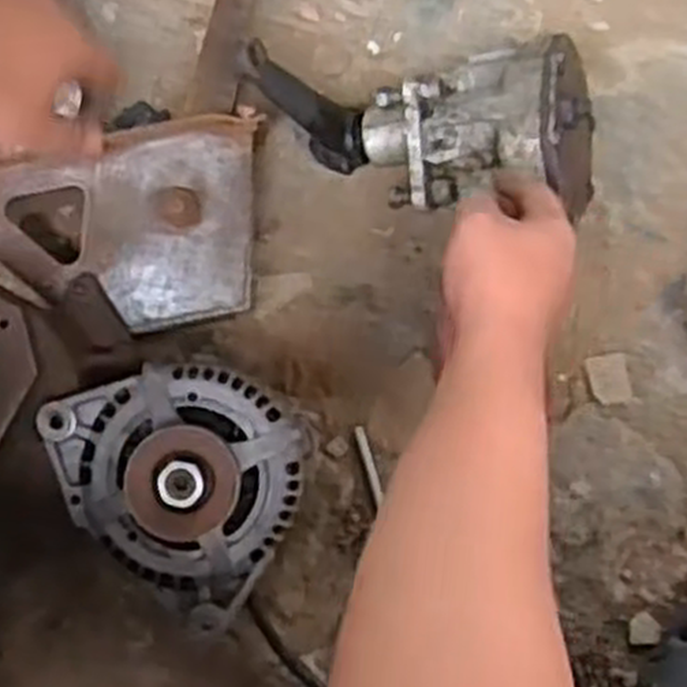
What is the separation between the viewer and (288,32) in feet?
2.64

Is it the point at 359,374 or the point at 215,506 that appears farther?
the point at 359,374

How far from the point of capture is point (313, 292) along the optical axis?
78.3 cm

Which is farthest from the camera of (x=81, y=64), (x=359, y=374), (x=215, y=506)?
(x=359, y=374)

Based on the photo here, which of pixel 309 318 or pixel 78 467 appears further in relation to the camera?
pixel 309 318

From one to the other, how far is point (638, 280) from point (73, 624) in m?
0.48

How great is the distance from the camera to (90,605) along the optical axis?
74.2cm

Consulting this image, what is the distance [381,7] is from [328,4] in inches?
1.64

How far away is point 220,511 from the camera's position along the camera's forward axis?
59.6 cm

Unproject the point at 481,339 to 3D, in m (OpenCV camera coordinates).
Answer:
(0.068, -0.002, 0.530)

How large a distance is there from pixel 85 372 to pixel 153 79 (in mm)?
261

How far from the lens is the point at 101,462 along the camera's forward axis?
0.62 m

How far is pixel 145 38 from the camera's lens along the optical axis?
0.79 metres

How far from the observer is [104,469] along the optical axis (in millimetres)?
620

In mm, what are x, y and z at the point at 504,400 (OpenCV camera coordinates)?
(77, 27, 512)

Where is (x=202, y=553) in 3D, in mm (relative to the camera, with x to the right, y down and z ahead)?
(-82, 121, 614)

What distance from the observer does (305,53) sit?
80.8 cm

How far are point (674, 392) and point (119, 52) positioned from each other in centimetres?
48.1

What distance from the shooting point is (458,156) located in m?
0.73

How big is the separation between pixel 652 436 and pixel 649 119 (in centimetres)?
24.3

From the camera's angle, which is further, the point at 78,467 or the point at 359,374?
the point at 359,374

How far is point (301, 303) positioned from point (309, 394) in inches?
2.64

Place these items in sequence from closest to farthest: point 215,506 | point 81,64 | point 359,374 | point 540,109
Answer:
point 81,64 → point 215,506 → point 540,109 → point 359,374
